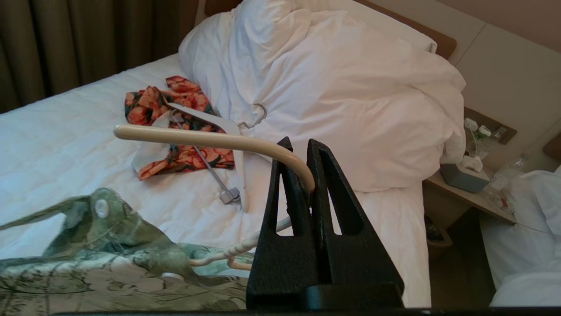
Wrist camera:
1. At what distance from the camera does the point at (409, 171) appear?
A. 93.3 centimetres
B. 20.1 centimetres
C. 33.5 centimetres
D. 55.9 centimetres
A. 93.3 centimetres
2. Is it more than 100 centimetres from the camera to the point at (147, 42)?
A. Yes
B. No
A. Yes
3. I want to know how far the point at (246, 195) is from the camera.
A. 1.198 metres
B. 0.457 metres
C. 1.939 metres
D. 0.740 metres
D. 0.740 metres
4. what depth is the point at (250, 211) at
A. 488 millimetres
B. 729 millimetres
B. 729 millimetres
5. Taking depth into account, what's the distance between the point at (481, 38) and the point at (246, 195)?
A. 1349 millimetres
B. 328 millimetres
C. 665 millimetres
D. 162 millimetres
A. 1349 millimetres
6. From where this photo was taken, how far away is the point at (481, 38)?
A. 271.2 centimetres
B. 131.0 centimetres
B. 131.0 centimetres
